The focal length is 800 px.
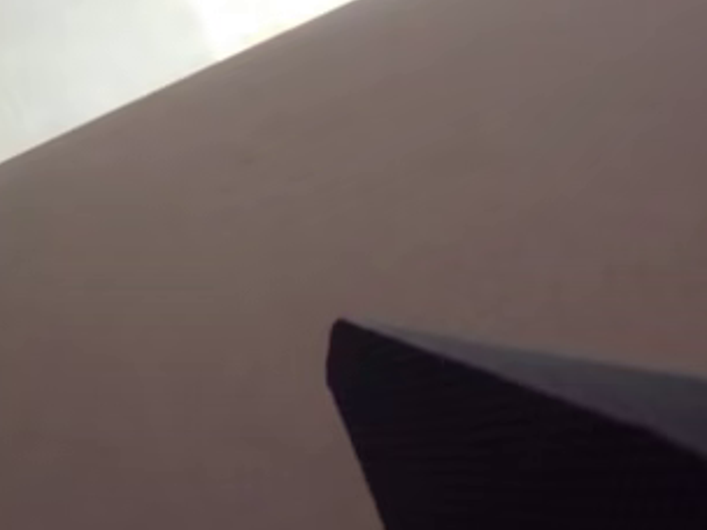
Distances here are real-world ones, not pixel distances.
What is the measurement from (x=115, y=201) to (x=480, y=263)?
7.63 inches

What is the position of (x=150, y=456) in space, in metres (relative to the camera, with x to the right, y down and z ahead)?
(-0.062, 0.063, 0.248)

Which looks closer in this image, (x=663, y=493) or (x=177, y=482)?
(x=663, y=493)

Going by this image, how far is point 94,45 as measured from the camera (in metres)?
0.635

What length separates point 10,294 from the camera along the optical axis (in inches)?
13.36

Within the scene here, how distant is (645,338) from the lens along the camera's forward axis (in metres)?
0.237

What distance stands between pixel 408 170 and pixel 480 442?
265 millimetres

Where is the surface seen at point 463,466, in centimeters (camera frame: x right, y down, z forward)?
(1.3, 2.2, 8.5)

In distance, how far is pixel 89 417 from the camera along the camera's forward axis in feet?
0.878

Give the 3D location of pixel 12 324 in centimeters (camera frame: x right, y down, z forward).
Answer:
(-14.3, 2.8, 31.9)

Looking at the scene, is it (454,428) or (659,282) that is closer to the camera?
(454,428)

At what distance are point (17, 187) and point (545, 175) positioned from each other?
0.952ft

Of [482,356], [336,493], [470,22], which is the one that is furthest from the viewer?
[470,22]

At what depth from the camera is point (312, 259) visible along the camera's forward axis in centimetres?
31.0

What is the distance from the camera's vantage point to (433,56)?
41.9 cm

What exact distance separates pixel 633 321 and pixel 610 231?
0.045 meters

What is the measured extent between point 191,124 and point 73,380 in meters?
0.190

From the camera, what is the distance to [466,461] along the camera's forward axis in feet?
0.278

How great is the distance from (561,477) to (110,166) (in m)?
0.382

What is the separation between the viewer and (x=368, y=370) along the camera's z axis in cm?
10.4

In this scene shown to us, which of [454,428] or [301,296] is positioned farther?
[301,296]

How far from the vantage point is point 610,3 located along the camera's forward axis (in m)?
0.411

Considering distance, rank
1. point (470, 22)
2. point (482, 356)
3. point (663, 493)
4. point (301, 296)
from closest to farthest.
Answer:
point (663, 493), point (482, 356), point (301, 296), point (470, 22)
